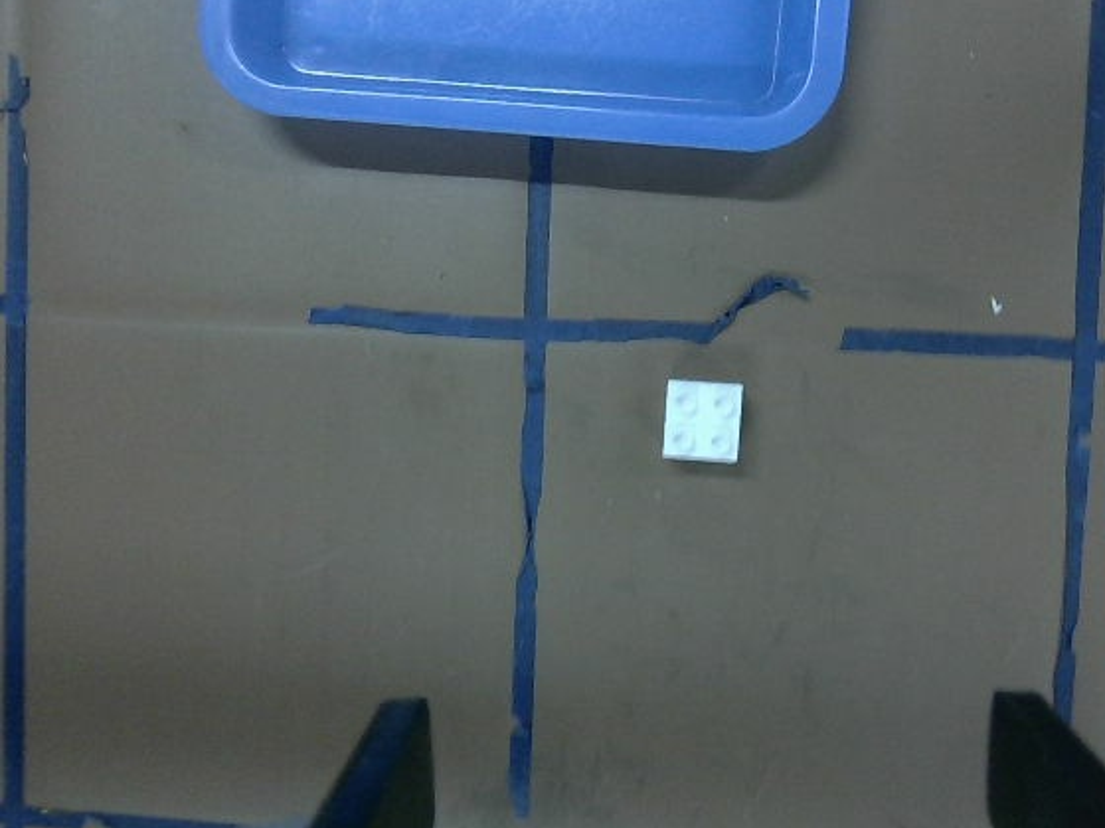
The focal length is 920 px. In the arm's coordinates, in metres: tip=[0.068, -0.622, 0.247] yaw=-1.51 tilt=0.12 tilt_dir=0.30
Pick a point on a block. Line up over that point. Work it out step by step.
Block: pixel (704, 408)
Going straight down, the gripper lands at: (682, 519)
Offset right in the picture ~ 0.010 m
Offset up in the picture ~ 0.049 m
Picture right, in the arm's axes = (cos(yaw), sin(yaw)) = (cos(-1.51), sin(-1.51)) = (0.061, -0.998)
Picture up, in the arm's axes = (-sin(yaw), cos(yaw)) = (0.998, 0.061)
Move = offset right * picture right + offset up * picture up = 0.010 * (0.061, -0.998) + 0.049 * (0.998, 0.061) = (0.050, -0.007) m
Target = tip + move = (0.068, -0.622) + (0.050, -0.007) = (0.118, -0.629) m
Length of the move = sqrt(0.050**2 + (-0.007)**2) = 0.050 m
Lined up before the move (within 0.02 m)? 0.050 >= 0.02, so no
